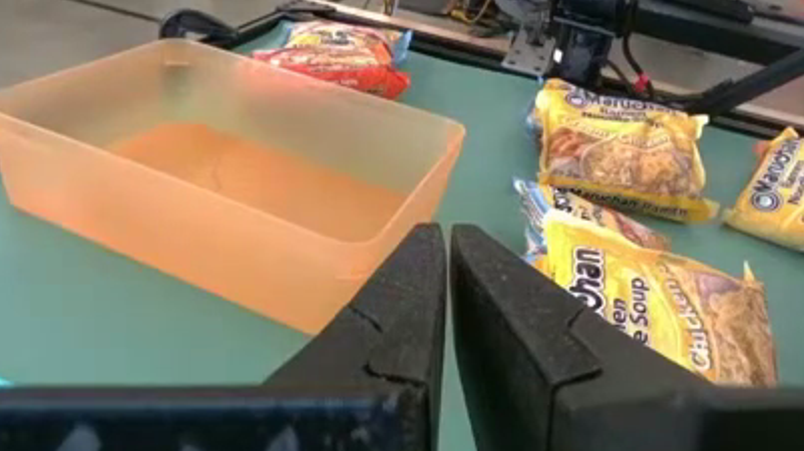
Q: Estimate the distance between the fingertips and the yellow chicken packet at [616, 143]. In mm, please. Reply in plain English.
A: I'd put it at 449 mm.
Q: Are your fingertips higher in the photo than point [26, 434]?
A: Yes.
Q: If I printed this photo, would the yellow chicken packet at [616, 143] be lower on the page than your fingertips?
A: No.
